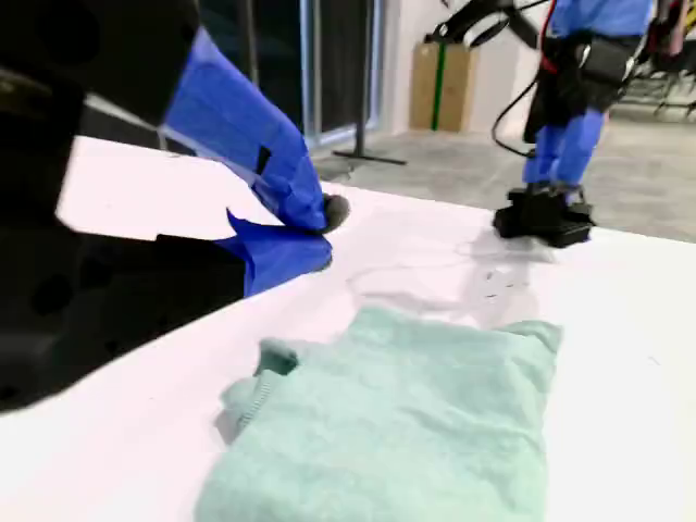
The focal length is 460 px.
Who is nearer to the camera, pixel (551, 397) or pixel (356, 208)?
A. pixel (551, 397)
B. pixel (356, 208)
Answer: A.
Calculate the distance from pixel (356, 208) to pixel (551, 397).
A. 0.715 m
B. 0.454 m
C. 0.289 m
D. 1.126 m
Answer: C.
